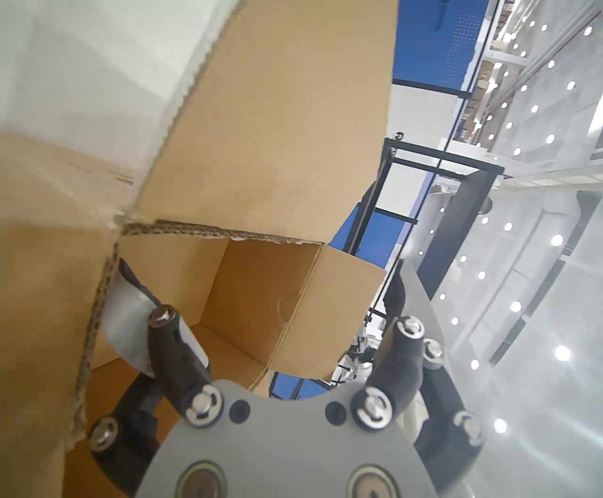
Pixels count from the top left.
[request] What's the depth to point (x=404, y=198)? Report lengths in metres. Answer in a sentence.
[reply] It's about 2.66 metres away.
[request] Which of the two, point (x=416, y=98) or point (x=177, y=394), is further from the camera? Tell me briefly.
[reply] Farther: point (x=416, y=98)
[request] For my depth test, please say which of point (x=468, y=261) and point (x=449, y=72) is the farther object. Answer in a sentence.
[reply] It's point (x=468, y=261).
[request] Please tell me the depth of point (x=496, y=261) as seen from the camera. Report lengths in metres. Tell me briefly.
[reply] Somewhere near 4.32 metres.
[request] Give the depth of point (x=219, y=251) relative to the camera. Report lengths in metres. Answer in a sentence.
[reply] Its depth is about 0.35 metres.
